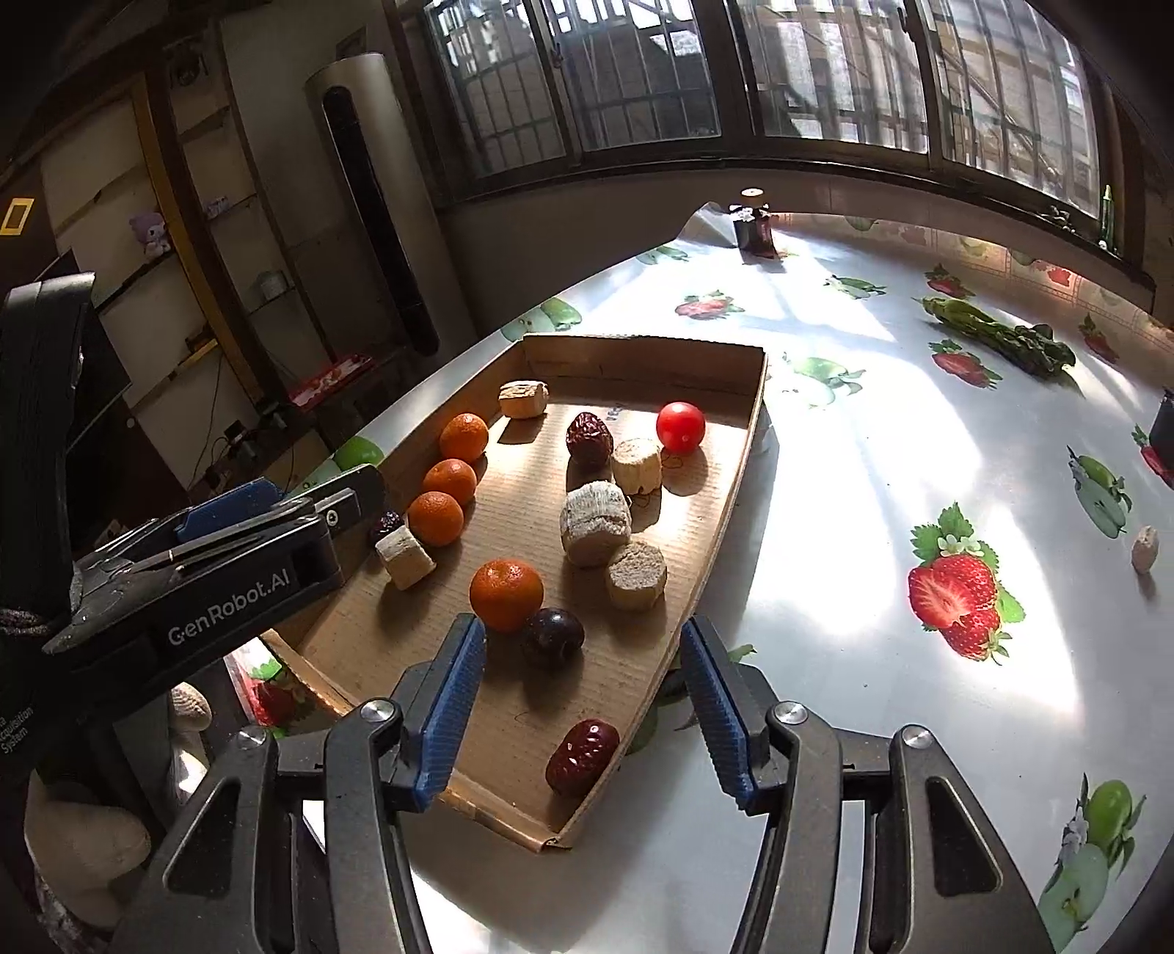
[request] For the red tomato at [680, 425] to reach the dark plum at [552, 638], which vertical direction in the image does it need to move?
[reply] Down
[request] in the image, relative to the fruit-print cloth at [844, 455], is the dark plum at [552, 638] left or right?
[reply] Left
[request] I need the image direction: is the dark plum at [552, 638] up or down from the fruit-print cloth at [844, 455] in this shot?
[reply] Down
